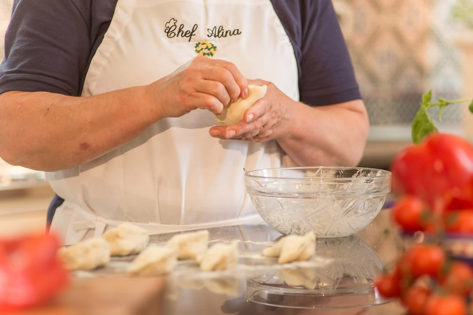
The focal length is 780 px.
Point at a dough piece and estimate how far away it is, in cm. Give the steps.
Pixel: (292, 248)
Endpoints: (263, 254), (315, 243)
Span in the image = sqrt((315 - 263)^2 + (254 - 243)^2) = 53 px
Physical span ≈ 6.7 cm
Depth = focal length * physical span / span in the image = 780 * 6.7 / 53 = 98.6 cm
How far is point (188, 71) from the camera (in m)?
1.270
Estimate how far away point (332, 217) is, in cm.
112.5
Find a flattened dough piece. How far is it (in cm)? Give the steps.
Pixel: (241, 106)
Endpoints: (219, 123), (265, 85)
Span in the image = sqrt((265 - 219)^2 + (123 - 85)^2) = 60 px
Physical span ≈ 10.1 cm
Depth = focal length * physical span / span in the image = 780 * 10.1 / 60 = 131.3 cm
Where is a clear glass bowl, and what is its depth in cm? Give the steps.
Pixel: (319, 198)
Endpoints: (251, 198), (385, 198)
Span in the image = 385 - 251 = 134 px
Physical span ≈ 19.7 cm
Depth = focal length * physical span / span in the image = 780 * 19.7 / 134 = 114.7 cm
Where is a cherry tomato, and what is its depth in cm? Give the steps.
Pixel: (425, 260)
Endpoints: (408, 264), (445, 254)
Span in the image = sqrt((445 - 408)^2 + (264 - 254)^2) = 38 px
Physical span ≈ 3.7 cm
Depth = focal length * physical span / span in the image = 780 * 3.7 / 38 = 75.9 cm
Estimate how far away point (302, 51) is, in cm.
160.2
